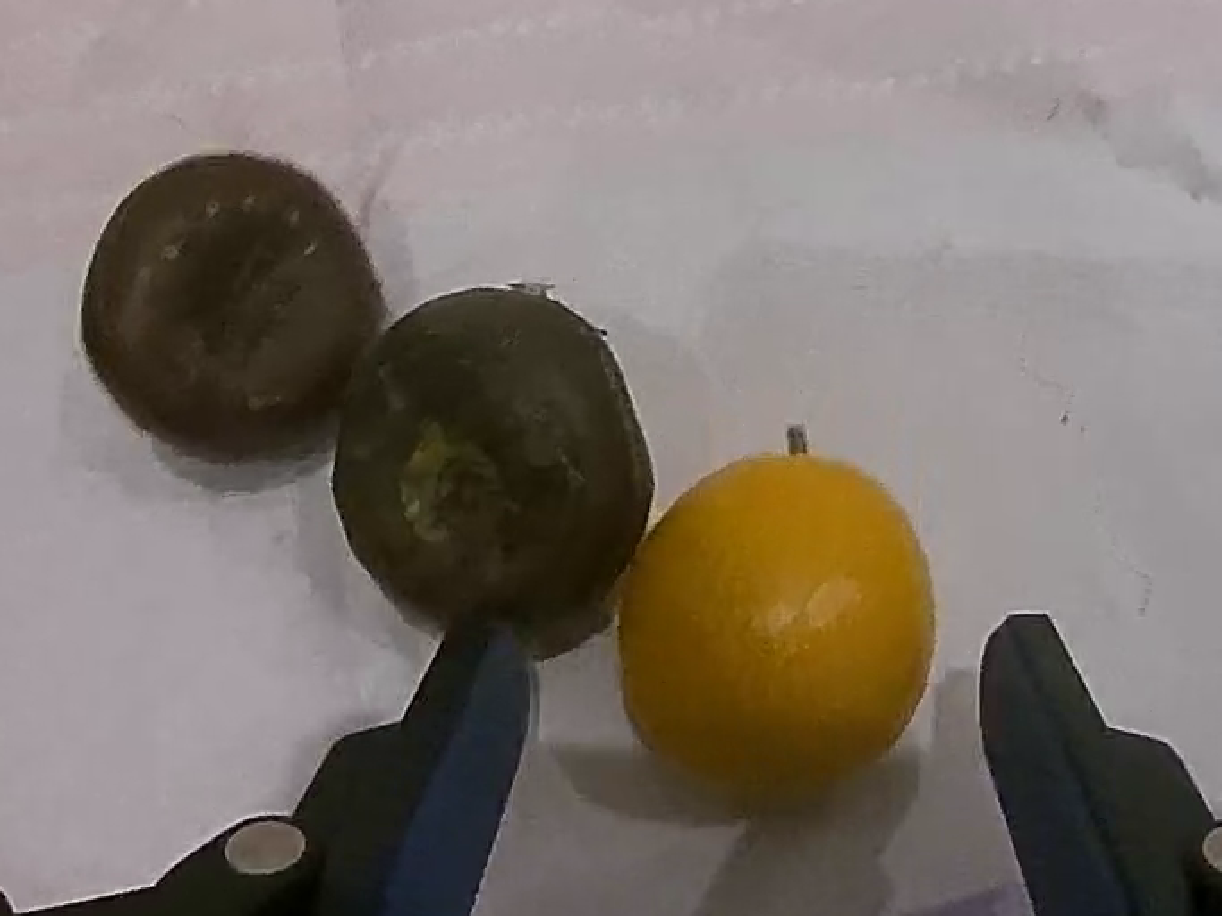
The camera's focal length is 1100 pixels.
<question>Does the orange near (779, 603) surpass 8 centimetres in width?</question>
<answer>nope</answer>
